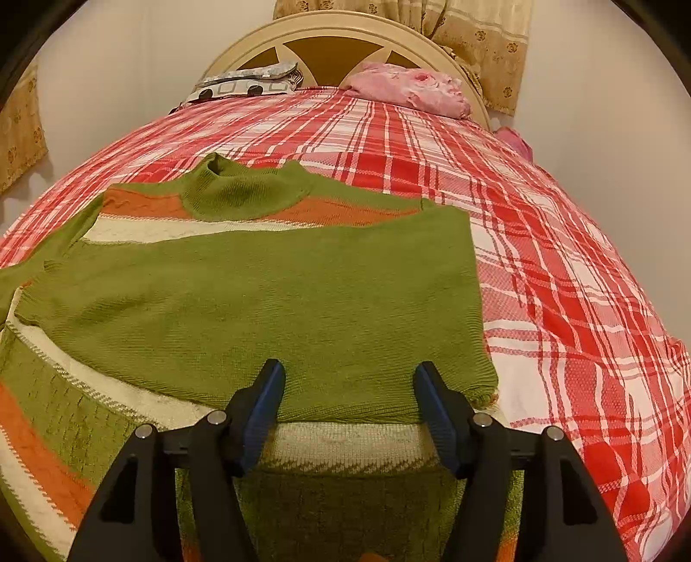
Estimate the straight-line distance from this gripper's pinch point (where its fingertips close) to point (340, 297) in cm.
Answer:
4.0

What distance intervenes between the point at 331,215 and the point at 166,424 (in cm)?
18.1

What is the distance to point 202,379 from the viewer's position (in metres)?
0.100

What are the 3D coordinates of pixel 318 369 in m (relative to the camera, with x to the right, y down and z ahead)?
(-0.013, 0.031, 0.113)

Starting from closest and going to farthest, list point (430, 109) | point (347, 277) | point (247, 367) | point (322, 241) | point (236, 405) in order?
1. point (236, 405)
2. point (247, 367)
3. point (347, 277)
4. point (322, 241)
5. point (430, 109)

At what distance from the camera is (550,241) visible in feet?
0.803

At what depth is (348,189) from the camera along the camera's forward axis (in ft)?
0.781

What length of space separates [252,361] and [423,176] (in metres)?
0.283

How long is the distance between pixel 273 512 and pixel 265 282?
4.64 inches

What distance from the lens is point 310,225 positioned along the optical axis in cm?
19.3

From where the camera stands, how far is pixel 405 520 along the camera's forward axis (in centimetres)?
7.3

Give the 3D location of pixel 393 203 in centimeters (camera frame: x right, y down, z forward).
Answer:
(4.1, -8.5, 22.7)

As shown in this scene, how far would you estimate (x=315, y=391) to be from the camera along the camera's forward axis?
10.5 cm

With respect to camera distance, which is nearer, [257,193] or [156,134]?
[257,193]

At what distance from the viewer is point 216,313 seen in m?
0.128

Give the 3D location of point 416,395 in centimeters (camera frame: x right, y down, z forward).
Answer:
(2.9, 4.2, 10.5)

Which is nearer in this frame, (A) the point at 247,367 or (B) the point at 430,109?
(A) the point at 247,367

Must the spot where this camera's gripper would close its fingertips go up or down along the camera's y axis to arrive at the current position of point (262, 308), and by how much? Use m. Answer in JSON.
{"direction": "up", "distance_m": 0.031}

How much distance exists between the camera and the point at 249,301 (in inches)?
5.34

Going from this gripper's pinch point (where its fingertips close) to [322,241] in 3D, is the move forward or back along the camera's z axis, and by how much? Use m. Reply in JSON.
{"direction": "forward", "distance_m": 0.045}

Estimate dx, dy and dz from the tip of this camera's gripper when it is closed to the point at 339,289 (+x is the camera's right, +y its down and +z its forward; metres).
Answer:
(-0.006, -0.041, 0.018)

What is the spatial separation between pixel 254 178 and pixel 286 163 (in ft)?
0.209

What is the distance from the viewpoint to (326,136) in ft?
1.281

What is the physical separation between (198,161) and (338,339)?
0.347 metres

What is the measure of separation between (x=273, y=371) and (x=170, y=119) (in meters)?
1.095

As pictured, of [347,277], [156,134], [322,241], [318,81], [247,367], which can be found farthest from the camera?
[318,81]
